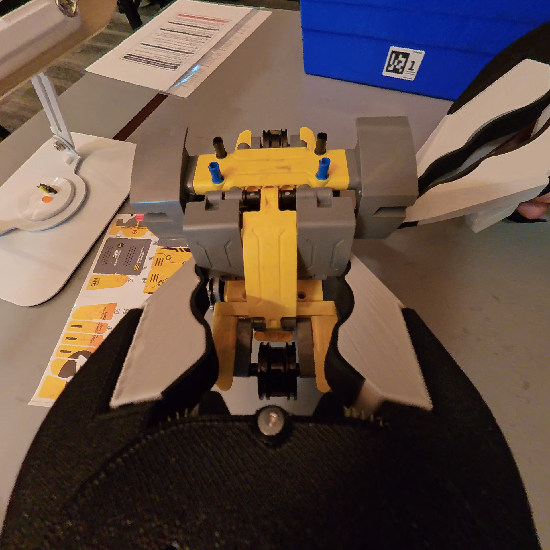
depth of the blue bin at x=357, y=38 relative to the sticker sheet at x=98, y=297, how much more
Answer in centimeters.
Answer:
6.2
Give an estimate of the distance between the printed sheet at x=184, y=44 and the point at x=166, y=348. Answer in centimeters.
Answer:
55.7
how about the printed sheet at x=184, y=44, is it farther than 17 centimetres from the camera
True or false?
Answer:
True.
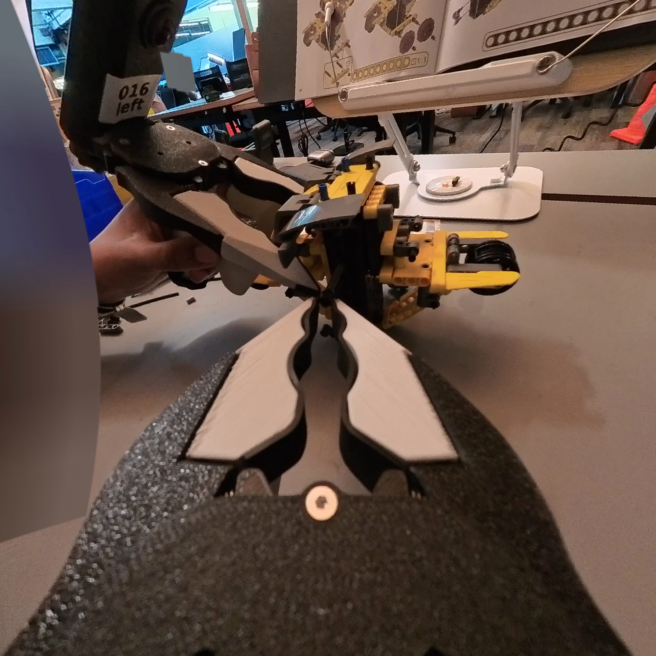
depth of the point at x=182, y=390 relative to the model at x=408, y=245, how much more
Answer in centimeters.
Answer:
6.8
Give an estimate of the distance between the open instruction booklet at x=390, y=32 and the point at x=641, y=265. Answer in centimeters.
Answer:
31.9
how about the open instruction booklet at x=390, y=32, is it farther than 20 centimetres from the camera
True or false?
Answer:
True.
